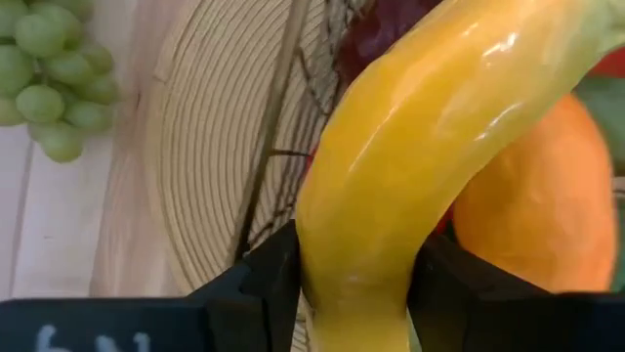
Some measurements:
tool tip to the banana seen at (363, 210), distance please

About 0.032 m from the banana seen at (363, 210).

